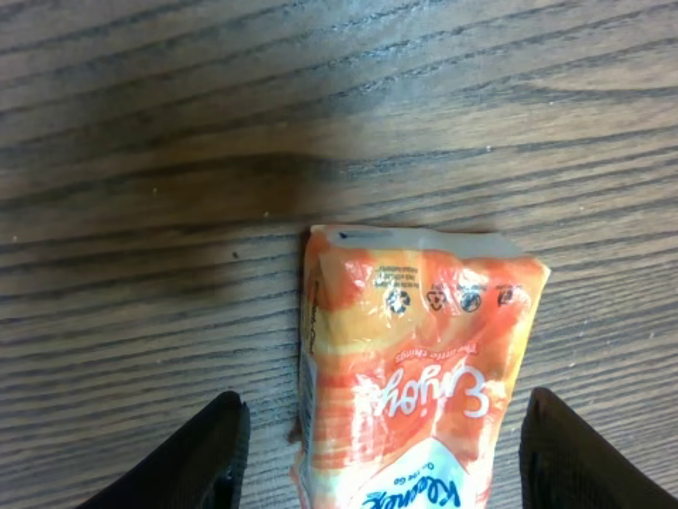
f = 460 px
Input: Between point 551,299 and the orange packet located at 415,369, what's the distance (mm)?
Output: 59
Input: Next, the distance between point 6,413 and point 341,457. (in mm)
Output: 89
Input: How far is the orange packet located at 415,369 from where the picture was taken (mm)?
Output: 96
